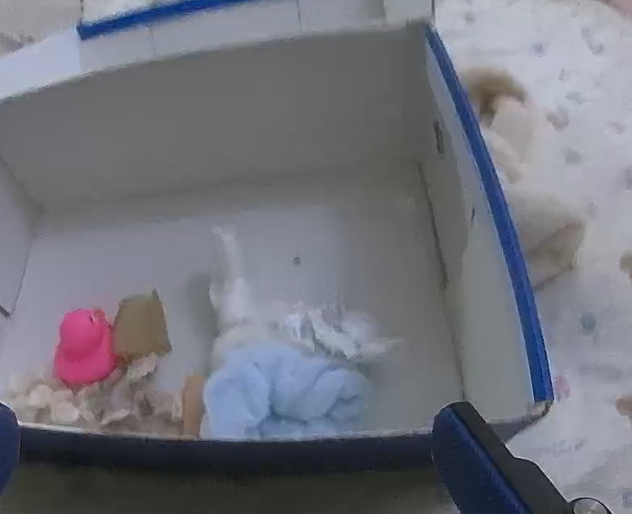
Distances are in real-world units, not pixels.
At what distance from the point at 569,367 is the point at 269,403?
0.19 m

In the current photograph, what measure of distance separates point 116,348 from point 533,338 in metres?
0.24

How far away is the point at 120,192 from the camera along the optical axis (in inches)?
15.09

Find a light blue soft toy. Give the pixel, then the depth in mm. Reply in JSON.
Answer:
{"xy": [282, 397], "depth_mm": 239}

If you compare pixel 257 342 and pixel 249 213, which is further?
pixel 249 213

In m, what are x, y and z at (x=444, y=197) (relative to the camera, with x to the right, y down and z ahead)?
(0.085, -0.038, 0.319)

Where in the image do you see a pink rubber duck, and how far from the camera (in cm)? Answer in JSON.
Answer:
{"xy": [85, 348], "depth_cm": 28.2}

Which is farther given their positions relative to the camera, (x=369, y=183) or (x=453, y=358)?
(x=369, y=183)

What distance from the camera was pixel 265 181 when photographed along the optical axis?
1.242 feet

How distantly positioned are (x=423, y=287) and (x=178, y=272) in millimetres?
168

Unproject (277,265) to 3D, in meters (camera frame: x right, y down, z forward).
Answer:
(-0.025, 0.006, 0.334)

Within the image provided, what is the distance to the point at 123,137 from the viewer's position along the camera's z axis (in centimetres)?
33.5

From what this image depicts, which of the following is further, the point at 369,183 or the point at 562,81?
the point at 562,81

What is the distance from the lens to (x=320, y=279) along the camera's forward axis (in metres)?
0.33

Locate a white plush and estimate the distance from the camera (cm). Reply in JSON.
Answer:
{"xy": [234, 287], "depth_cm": 29.8}

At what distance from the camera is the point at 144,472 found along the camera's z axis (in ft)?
0.85

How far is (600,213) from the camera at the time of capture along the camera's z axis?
358 mm

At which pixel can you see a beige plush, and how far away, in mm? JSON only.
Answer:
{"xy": [526, 157], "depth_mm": 398}

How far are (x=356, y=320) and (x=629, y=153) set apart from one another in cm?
33.6

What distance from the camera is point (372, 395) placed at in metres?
0.28

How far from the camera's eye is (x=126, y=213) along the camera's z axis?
379 millimetres
